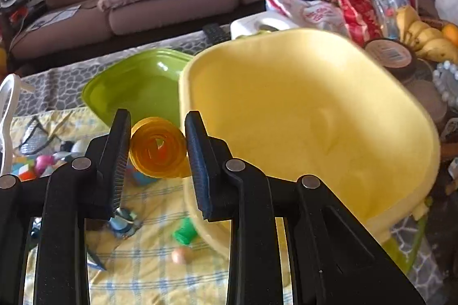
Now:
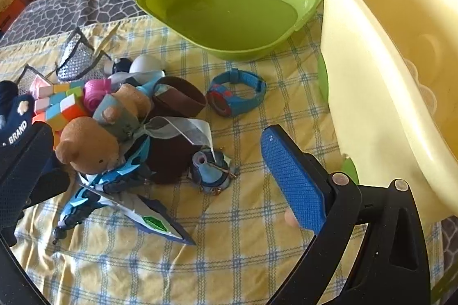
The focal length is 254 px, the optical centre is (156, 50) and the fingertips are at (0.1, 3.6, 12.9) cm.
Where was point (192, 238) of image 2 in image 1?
[105, 267]
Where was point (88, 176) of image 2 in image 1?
[35, 218]
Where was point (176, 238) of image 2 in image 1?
[94, 266]
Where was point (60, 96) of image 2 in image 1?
[19, 165]
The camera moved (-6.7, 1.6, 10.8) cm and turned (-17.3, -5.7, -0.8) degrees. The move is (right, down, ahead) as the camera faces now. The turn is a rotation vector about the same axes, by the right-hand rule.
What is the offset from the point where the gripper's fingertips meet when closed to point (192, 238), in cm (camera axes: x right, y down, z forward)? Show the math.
Same point in image 1: (105, 267)
Lens distortion: too large to triangulate
Depth: about 16.9 cm
Right of the camera: about 3.0 cm
Down from the camera: about 15.9 cm
Offset = (right, down, depth) - fingertips = (3.0, 15.9, 16.9) - (0.1, 3.6, 12.9) = (2.9, 12.3, 4.0) cm
Between the fingers? no
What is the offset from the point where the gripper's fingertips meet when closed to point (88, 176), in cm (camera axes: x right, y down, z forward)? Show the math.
Same point in image 1: (35, 218)
Lens distortion: too large to triangulate
Depth: about 20.1 cm
Right of the camera: about -6.1 cm
Down from the camera: about 11.2 cm
Offset = (right, down, depth) - fingertips = (-6.1, 11.2, 20.1) - (0.1, 3.6, 12.9) = (-6.2, 7.6, 7.2) cm
Between the fingers? no
